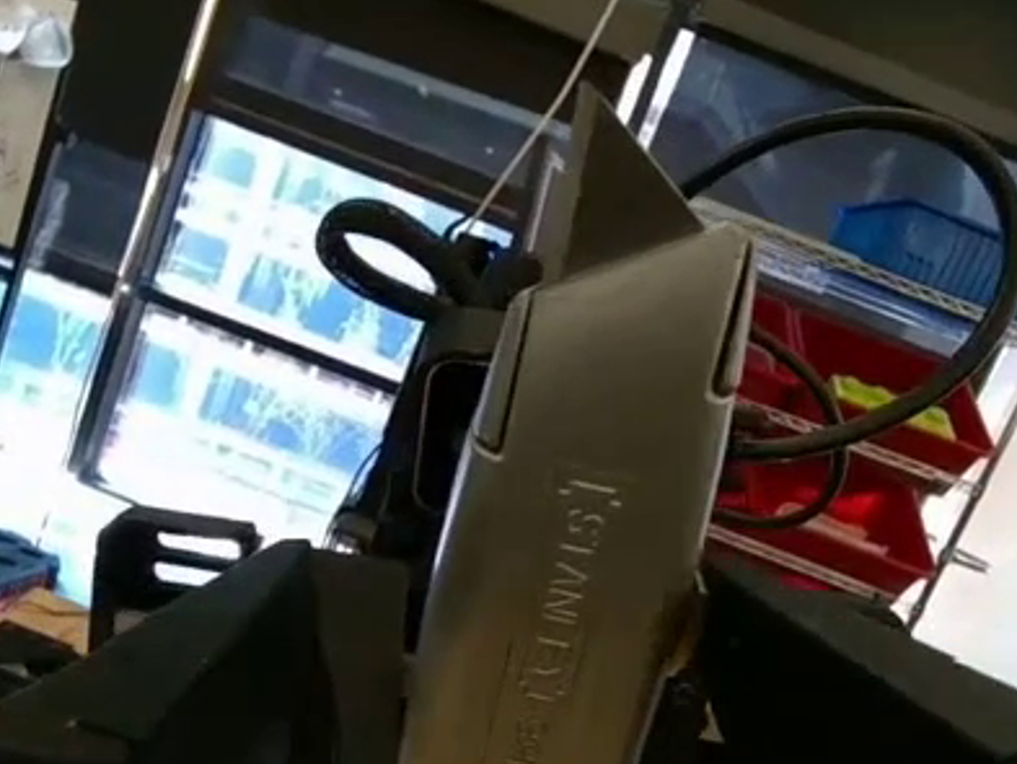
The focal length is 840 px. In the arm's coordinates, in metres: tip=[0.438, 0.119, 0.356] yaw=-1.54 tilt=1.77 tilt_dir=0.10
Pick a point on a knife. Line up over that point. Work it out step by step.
Knife: at (580, 488)
Spot straight below the gripper: (453, 711)
Gap right in the image ≈ 0.004 m
Gap up in the image ≈ -0.006 m (measured parallel to the ground, though from here the point appears above the landing spot)
Image right, in the arm's axes = (cos(yaw), sin(yaw)) = (cos(-1.54), sin(-1.54)) = (0.031, -1.000)
Image up, in the arm's axes = (-sin(yaw), cos(yaw)) = (1.000, 0.031)
Move = gap right · image right + gap up · image up = 0.004 · (0.031, -1.000) + (-0.006) · (1.000, 0.031) = (-0.006, -0.004) m
Target = tip + move = (0.438, 0.119) + (-0.006, -0.004) = (0.432, 0.115) m
Length of the move = √((-0.006)² + (-0.004)²) = 0.007 m
Lined up to begin with (within 0.02 m)? 0.007 < 0.02, so yes
